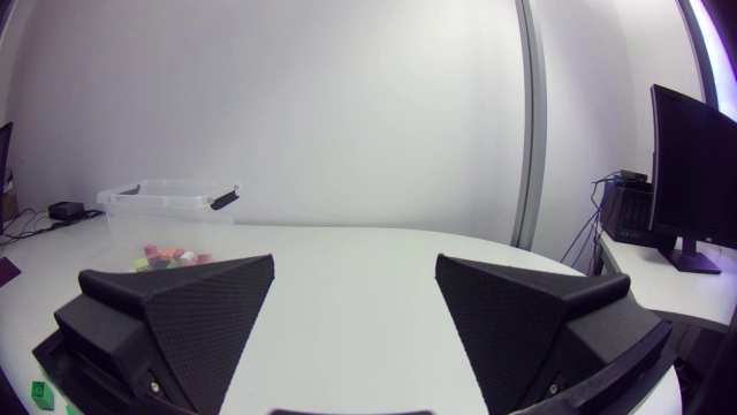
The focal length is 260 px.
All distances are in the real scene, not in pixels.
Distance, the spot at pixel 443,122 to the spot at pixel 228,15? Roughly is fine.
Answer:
81 centimeters
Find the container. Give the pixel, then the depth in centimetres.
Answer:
167,208, 32 centimeters
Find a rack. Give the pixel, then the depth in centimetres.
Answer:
I'd need a view that shows the rack, and this one doesn't.
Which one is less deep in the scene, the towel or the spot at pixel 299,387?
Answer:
The camera can't see the towel from here.
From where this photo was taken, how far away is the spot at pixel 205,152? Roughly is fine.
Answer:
74 centimeters
